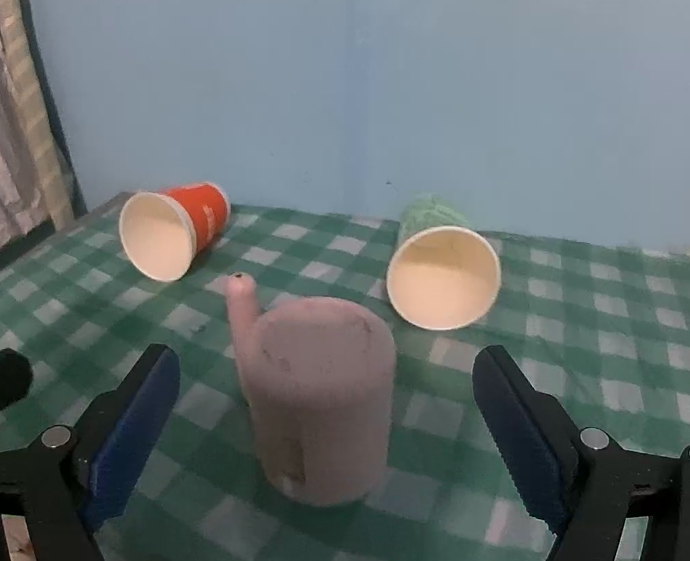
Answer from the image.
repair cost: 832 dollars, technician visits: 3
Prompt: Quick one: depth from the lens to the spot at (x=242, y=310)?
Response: The camera is 8.7 inches from the spot at (x=242, y=310).

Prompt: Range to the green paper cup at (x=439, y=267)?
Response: I'd estimate 13.9 inches.

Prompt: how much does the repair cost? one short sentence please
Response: the repair costs 832 dollars.

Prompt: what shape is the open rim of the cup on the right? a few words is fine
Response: round, like a circle

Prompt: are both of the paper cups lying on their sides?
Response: yes, both paper cups are tipped over on their sides.

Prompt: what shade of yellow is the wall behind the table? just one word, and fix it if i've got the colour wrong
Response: blue

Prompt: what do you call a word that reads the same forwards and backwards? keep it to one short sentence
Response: it's called a palindrome.

